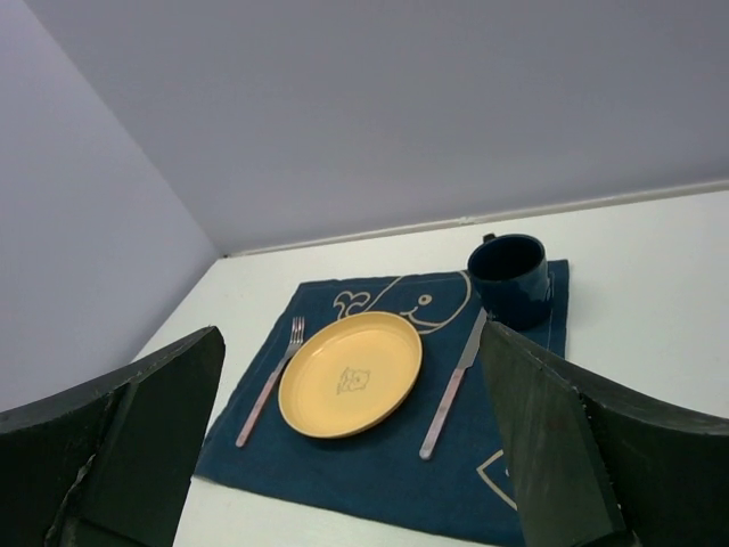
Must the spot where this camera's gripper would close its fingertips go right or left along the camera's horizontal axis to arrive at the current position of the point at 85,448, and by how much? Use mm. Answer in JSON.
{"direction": "left", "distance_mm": 44}

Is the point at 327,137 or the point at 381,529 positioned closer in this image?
the point at 381,529

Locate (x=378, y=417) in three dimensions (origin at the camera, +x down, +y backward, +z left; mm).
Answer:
(156, -498, -13)

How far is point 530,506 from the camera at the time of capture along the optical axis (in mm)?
108

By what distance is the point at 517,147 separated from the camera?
673 millimetres

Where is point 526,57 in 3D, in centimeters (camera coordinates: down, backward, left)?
(-28.7, -58.5, -21.0)

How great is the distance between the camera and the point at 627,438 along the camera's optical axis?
6.7cm

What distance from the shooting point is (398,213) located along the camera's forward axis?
840 mm

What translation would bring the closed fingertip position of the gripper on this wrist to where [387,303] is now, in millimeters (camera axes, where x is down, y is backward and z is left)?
(21, -530, -37)

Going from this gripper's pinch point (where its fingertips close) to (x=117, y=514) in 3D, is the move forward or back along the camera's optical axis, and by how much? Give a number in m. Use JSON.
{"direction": "back", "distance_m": 0.062}

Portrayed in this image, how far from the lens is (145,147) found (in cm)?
95.1

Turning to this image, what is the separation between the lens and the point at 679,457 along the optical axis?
5.5 centimetres

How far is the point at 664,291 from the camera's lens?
19.55 inches

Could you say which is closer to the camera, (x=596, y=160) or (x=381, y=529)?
(x=381, y=529)

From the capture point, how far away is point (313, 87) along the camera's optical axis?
2.369 feet

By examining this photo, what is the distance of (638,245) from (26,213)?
3.120 feet

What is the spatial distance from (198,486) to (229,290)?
445 millimetres

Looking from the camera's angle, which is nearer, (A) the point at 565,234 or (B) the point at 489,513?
(B) the point at 489,513

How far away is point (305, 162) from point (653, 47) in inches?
21.58

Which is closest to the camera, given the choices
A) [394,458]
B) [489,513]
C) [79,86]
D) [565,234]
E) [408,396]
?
[489,513]

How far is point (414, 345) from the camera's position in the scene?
56.8cm

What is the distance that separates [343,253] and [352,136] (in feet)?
0.70

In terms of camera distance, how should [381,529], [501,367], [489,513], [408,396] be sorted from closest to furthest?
1. [501,367]
2. [489,513]
3. [381,529]
4. [408,396]

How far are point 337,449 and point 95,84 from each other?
2.779 ft

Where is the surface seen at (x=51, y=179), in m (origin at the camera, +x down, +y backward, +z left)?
(-0.175, -0.802, 0.567)

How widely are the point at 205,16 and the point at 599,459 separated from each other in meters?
0.82

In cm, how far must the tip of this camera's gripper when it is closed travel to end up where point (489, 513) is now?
33.0
